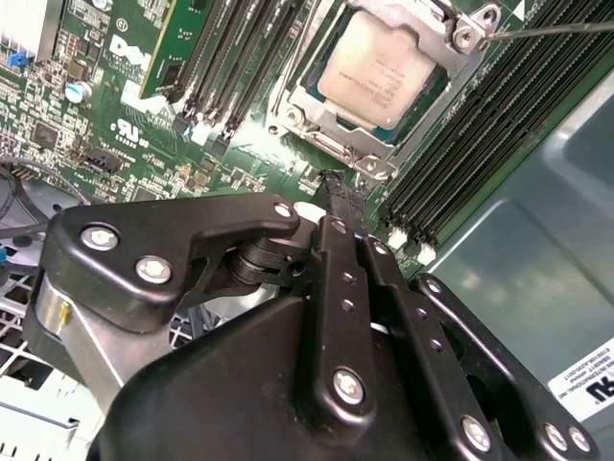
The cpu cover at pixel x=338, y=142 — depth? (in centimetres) 19.2
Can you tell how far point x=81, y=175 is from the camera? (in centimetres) 21.2
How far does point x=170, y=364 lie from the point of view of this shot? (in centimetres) 5.9
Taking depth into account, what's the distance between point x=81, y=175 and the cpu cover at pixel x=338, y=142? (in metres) 0.144
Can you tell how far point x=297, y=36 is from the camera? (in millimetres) 169
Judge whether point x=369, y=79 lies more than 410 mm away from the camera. No.
